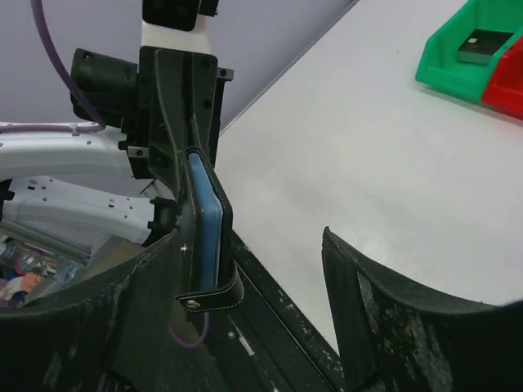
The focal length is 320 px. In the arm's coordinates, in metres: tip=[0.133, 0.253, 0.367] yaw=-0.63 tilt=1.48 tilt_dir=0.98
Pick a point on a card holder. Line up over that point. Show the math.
Card holder: pixel (225, 296)
Spot straight below the gripper: (382, 351)
Gap right in the image ≈ -0.044 m
Gap up in the image ≈ -0.006 m (as if seen from straight overhead; perspective puts the point's pixel above the landing spot)
Image right, in the arm's axes = (cos(yaw), sin(yaw)) = (cos(-0.63), sin(-0.63)) = (0.808, -0.589)
Image up, in the arm's axes = (-sin(yaw), cos(yaw)) = (0.589, 0.808)
Move = gap right · image right + gap up · image up = -0.044 · (0.808, -0.589) + (-0.006) · (0.589, 0.808) = (-0.039, 0.021) m
Target = tip + move = (0.133, 0.253) + (-0.039, 0.021) = (0.094, 0.274) m
Length of the move = √((-0.039)² + 0.021²) = 0.044 m
Already lined up (within 0.02 m)? 0.044 ≥ 0.02, so no
